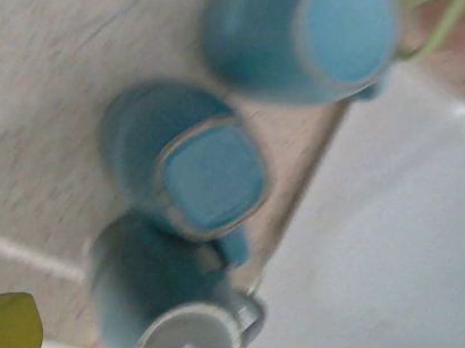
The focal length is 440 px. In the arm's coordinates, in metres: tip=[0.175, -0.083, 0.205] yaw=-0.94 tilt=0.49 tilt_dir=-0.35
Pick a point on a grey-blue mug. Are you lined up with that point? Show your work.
Grey-blue mug: at (178, 328)
Spot straight below the gripper: (161, 195)
Offset right in the picture ≈ 0.005 m
Offset up in the picture ≈ -0.062 m
Picture right, in the arm's axes = (cos(yaw), sin(yaw)) = (cos(-0.94), sin(-0.94)) = (0.590, -0.808)
Picture up, in the arm's axes = (-sin(yaw), cos(yaw)) = (0.808, 0.590)
Move = offset right × picture right + offset up × picture up = 0.005 × (0.590, -0.808) + (-0.062) × (0.808, 0.590) = (-0.047, -0.041) m
Target = tip + move = (0.175, -0.083) + (-0.047, -0.041) = (0.128, -0.124) m
Length of the move = √((-0.047)² + (-0.041)²) = 0.062 m
Lined up (within 0.02 m)? 0.062 ≥ 0.02, so no
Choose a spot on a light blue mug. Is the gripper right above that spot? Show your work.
Light blue mug: at (299, 33)
Spot straight below the gripper: (161, 195)
Offset right in the picture ≈ 0.063 m
Offset up in the picture ≈ 0.066 m
Picture right, in the arm's axes = (cos(yaw), sin(yaw)) = (cos(-0.94), sin(-0.94)) = (0.590, -0.808)
Picture up, in the arm's axes = (-sin(yaw), cos(yaw)) = (0.808, 0.590)
Move = offset right × picture right + offset up × picture up = 0.063 × (0.590, -0.808) + 0.066 × (0.808, 0.590) = (0.090, -0.012) m
Target = tip + move = (0.175, -0.083) + (0.090, -0.012) = (0.265, -0.095) m
Length of the move = √(0.090² + (-0.012)²) = 0.091 m
Lined up (within 0.02 m)? 0.091 ≥ 0.02, so no
